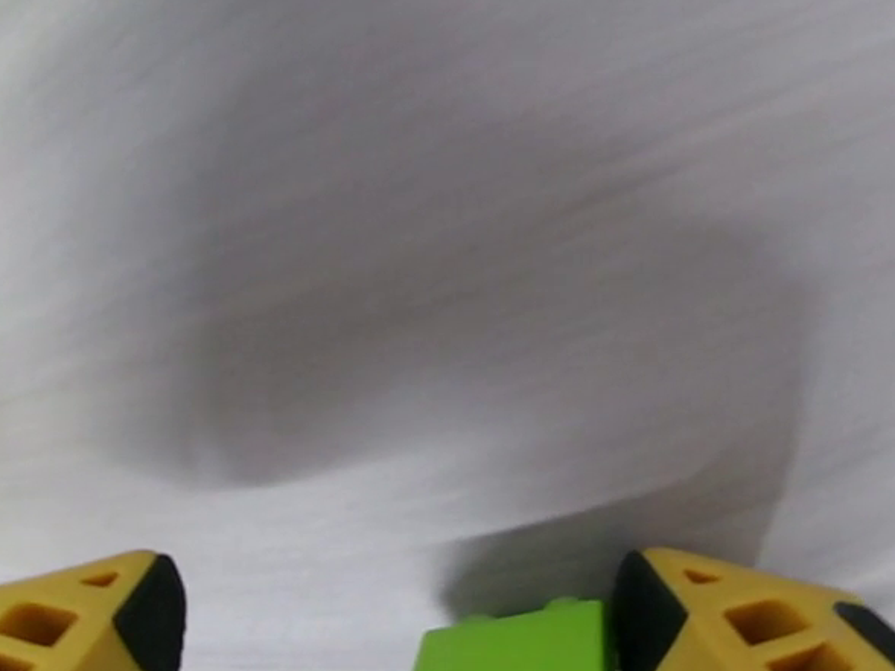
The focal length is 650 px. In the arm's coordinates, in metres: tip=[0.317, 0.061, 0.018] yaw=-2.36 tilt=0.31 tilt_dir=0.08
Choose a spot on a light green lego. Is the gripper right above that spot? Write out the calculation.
Light green lego: pixel (535, 670)
Where the gripper would land: (434, 564)
Offset right in the image ≈ 0.018 m
Offset up in the image ≈ -0.003 m
Image right, in the arm's axes = (cos(yaw), sin(yaw)) = (cos(-2.36), sin(-2.36)) = (-0.710, -0.704)
Image up, in the arm's axes = (-sin(yaw), cos(yaw)) = (0.704, -0.710)
Move = offset right × image right + offset up × image up = 0.018 × (-0.710, -0.704) + (-0.003) × (0.704, -0.710) = (-0.015, -0.011) m
Goal = tip + move = (0.317, 0.061) + (-0.015, -0.011) = (0.302, 0.050) m
Length of the move = √((-0.015)² + (-0.011)²) = 0.019 m
Lined up (within 0.02 m)? 0.019 < 0.02, so yes
